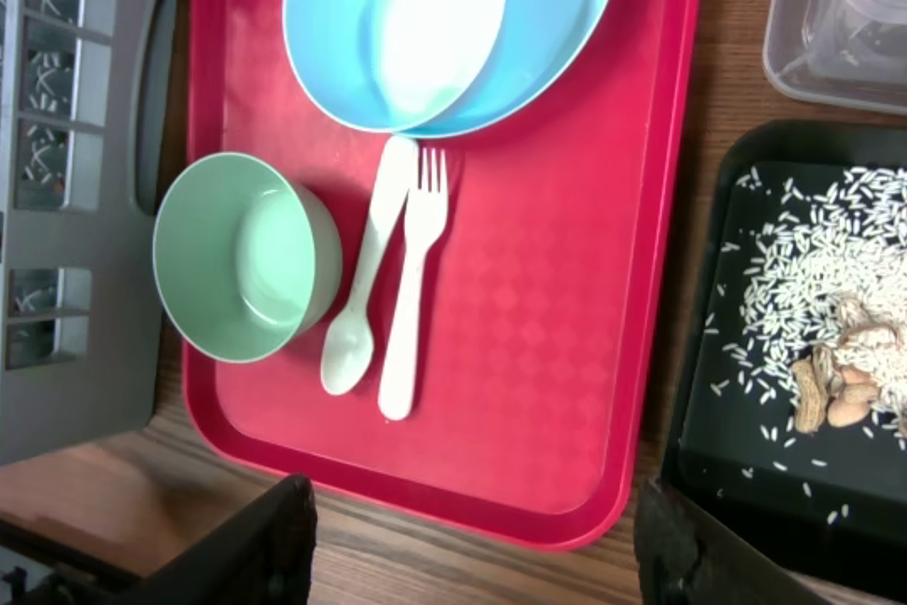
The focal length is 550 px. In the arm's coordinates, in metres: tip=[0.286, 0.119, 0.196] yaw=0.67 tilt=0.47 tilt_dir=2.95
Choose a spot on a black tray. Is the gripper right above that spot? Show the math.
Black tray: at (902, 555)
Spot straight below the gripper: (596, 338)
Error right in the image ≈ 0.139 m
Error up in the image ≈ -0.092 m
Image right, in the arm's axes = (cos(yaw), sin(yaw)) = (cos(0.67), sin(0.67)) = (0.784, 0.621)
Image up, in the arm's axes = (-sin(yaw), cos(yaw)) = (-0.621, 0.784)
Move = error right * image right + error up * image up = 0.139 * (0.784, 0.621) + (-0.092) * (-0.621, 0.784) = (0.166, 0.014) m
Target = tip + move = (0.286, 0.119) + (0.166, 0.014) = (0.452, 0.133) m
Length of the move = sqrt(0.166^2 + 0.014^2) = 0.167 m
Lined up (within 0.02 m)? 0.167 >= 0.02, so no
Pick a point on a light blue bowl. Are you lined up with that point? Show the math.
Light blue bowl: at (548, 26)
Spot straight below the gripper: (596, 338)
Error right in the image ≈ -0.025 m
Error up in the image ≈ 0.158 m
Image right, in the arm's axes = (cos(yaw), sin(yaw)) = (cos(0.67), sin(0.67)) = (0.784, 0.621)
Image up, in the arm's axes = (-sin(yaw), cos(yaw)) = (-0.621, 0.784)
Move = error right * image right + error up * image up = -0.025 * (0.784, 0.621) + 0.158 * (-0.621, 0.784) = (-0.118, 0.108) m
Target = tip + move = (0.286, 0.119) + (-0.118, 0.108) = (0.168, 0.227) m
Length of the move = sqrt((-0.118)^2 + 0.108^2) = 0.160 m
Lined up (within 0.02 m)? 0.160 >= 0.02, so no
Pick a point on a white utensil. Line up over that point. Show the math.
White utensil: at (429, 195)
Spot straight below the gripper: (596, 338)
Error right in the image ≈ -0.094 m
Error up in the image ≈ 0.077 m
Image right, in the arm's axes = (cos(yaw), sin(yaw)) = (cos(0.67), sin(0.67)) = (0.784, 0.621)
Image up, in the arm's axes = (-sin(yaw), cos(yaw)) = (-0.621, 0.784)
Move = error right * image right + error up * image up = -0.094 * (0.784, 0.621) + 0.077 * (-0.621, 0.784) = (-0.122, 0.002) m
Target = tip + move = (0.286, 0.119) + (-0.122, 0.002) = (0.164, 0.121) m
Length of the move = sqrt((-0.122)^2 + 0.002^2) = 0.122 m
Lined up to begin with (within 0.02 m)? 0.122 >= 0.02, so no
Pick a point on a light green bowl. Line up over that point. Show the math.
Light green bowl: at (246, 229)
Spot straight below the gripper: (596, 338)
Error right in the image ≈ -0.227 m
Error up in the image ≈ 0.060 m
Image right, in the arm's axes = (cos(yaw), sin(yaw)) = (cos(0.67), sin(0.67)) = (0.784, 0.621)
Image up, in the arm's axes = (-sin(yaw), cos(yaw)) = (-0.621, 0.784)
Move = error right * image right + error up * image up = -0.227 * (0.784, 0.621) + 0.060 * (-0.621, 0.784) = (-0.215, -0.094) m
Target = tip + move = (0.286, 0.119) + (-0.215, -0.094) = (0.071, 0.025) m
Length of the move = sqrt((-0.215)^2 + (-0.094)^2) = 0.235 m
Lined up to begin with (within 0.02 m)? 0.235 >= 0.02, so no
